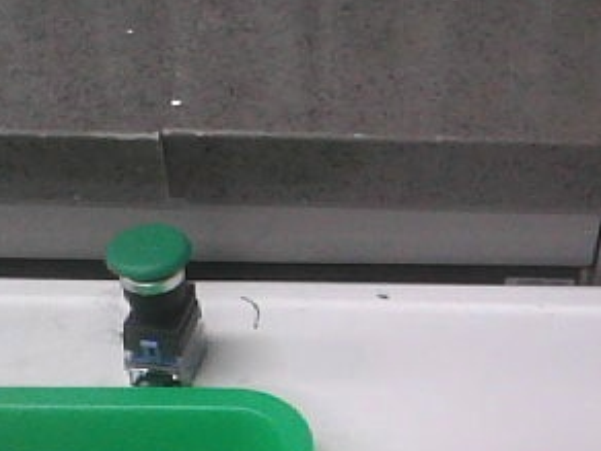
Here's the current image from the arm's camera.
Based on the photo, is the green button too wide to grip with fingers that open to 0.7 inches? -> Yes
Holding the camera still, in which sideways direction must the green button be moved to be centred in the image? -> Right
